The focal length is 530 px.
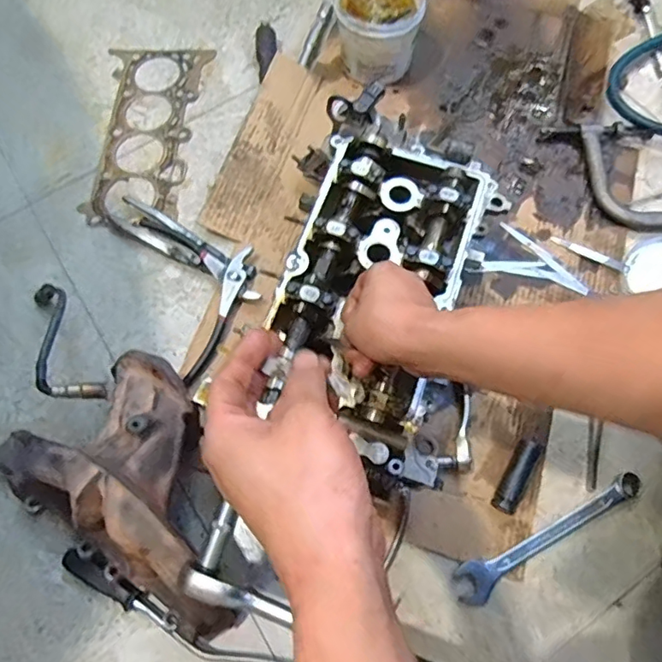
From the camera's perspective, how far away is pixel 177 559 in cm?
47.2

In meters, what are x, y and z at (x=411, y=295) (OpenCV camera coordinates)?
(0.061, -0.027, 0.399)

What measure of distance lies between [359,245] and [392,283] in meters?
0.149

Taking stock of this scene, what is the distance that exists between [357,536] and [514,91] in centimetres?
76.4

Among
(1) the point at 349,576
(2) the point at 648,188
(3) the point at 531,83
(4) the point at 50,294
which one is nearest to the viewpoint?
(1) the point at 349,576

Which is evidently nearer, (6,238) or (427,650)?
(427,650)

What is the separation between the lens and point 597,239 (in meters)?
0.683

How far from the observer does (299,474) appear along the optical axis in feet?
0.728

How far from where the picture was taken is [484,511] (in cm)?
56.3

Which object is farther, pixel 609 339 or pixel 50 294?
pixel 50 294

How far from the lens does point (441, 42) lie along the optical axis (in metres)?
0.804

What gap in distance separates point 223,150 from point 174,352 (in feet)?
1.007

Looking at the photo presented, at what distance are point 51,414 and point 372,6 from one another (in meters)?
0.691

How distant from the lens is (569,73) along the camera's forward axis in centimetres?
76.6

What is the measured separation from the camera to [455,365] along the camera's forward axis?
340 mm

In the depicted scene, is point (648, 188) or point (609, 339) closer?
point (609, 339)

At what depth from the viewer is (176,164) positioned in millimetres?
756

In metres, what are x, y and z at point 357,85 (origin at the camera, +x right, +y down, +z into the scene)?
(0.040, -0.366, 0.792)

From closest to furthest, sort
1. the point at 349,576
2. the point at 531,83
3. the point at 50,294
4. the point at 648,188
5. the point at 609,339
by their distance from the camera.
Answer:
the point at 349,576 → the point at 609,339 → the point at 50,294 → the point at 648,188 → the point at 531,83

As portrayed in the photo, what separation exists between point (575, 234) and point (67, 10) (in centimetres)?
87.8

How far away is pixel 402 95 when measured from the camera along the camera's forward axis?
76.8 cm

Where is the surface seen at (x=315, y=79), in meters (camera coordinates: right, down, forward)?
(-0.024, -0.377, 0.793)

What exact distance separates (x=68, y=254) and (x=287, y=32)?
48.4cm
